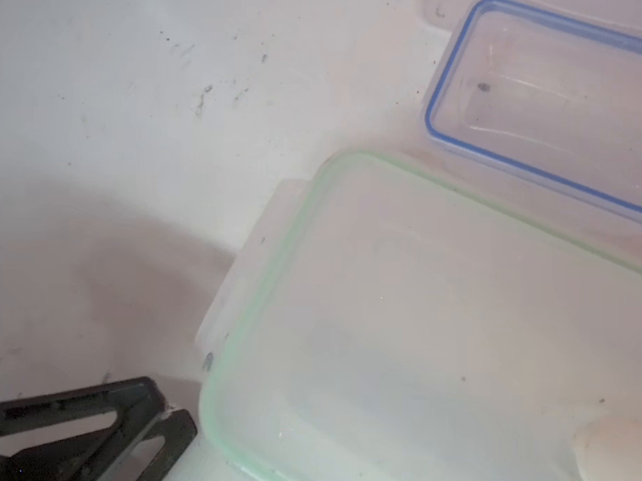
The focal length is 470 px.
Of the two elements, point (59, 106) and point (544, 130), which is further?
point (59, 106)

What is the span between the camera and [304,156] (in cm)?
30.9

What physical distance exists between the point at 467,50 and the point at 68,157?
27.9 centimetres

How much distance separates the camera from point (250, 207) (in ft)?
1.018

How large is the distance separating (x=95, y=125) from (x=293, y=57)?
14.6 centimetres

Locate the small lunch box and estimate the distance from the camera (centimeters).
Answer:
(572, 113), 25.8 centimeters

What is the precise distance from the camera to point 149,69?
1.216 ft

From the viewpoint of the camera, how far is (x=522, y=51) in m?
0.281

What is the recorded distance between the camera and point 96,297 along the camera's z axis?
12.85 inches

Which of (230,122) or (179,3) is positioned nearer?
(230,122)

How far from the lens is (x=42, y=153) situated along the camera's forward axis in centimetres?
37.7

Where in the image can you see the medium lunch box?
[471, 388]

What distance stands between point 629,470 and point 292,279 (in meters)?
0.150

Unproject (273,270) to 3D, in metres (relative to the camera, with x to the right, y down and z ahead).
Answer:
(-0.019, 0.013, 0.217)

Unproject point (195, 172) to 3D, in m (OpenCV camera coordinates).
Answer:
(-0.077, -0.041, 0.332)

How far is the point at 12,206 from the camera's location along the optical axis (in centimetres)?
37.0

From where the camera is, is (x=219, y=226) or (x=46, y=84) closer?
(x=219, y=226)

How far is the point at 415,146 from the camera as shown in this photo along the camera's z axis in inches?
11.26

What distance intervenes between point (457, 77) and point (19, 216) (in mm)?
304
